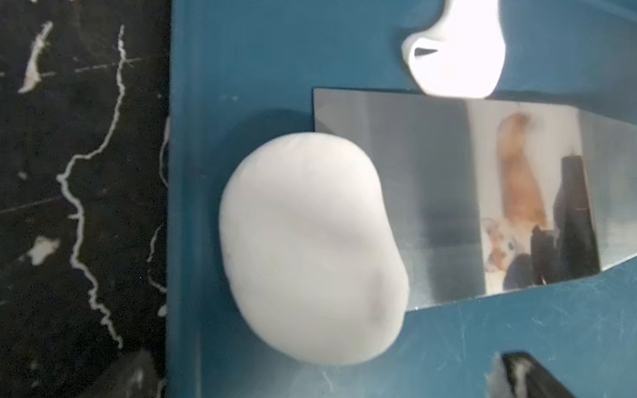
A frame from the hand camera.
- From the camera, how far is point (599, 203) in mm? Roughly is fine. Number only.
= 195
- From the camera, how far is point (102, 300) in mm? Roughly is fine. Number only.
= 113
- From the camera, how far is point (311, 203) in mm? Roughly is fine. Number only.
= 124
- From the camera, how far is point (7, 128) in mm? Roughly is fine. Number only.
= 101
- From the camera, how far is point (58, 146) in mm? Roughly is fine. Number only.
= 106
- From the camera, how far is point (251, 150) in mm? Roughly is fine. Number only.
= 127
